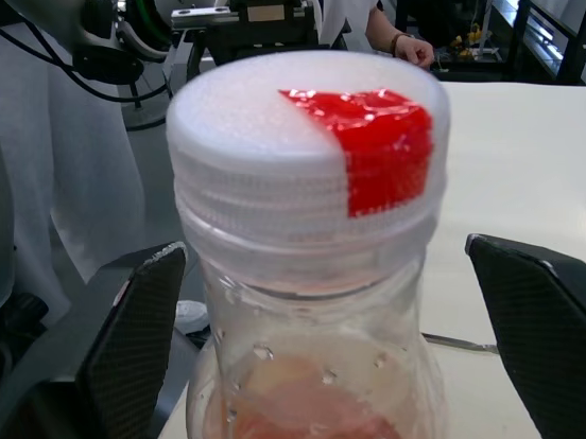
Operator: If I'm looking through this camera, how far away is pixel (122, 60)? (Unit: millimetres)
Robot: 369 mm
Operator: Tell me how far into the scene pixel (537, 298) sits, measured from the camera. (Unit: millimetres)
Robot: 75 mm
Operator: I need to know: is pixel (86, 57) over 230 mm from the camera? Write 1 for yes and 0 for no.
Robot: 1
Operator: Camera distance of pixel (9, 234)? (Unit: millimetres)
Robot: 284 mm
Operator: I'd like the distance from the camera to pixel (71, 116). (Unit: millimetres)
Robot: 684 mm
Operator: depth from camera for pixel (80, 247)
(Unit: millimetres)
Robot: 840 mm
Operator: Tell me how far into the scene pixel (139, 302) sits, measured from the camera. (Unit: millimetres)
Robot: 71 mm
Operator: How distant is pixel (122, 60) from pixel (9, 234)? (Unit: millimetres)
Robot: 180 mm
